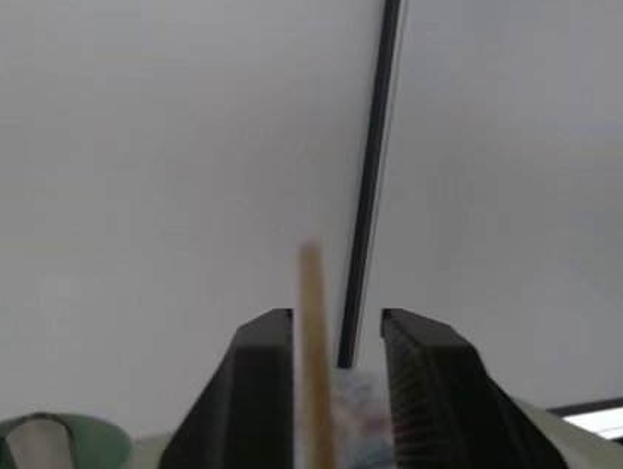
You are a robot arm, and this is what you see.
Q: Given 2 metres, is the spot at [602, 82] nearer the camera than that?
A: yes
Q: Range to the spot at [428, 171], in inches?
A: about 33.4 inches
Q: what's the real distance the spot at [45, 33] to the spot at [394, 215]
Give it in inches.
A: about 19.1 inches
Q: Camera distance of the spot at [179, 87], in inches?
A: about 25.8 inches
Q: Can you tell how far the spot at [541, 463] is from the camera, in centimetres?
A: about 6.5 centimetres
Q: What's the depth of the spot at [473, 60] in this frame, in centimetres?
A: about 85.2 centimetres
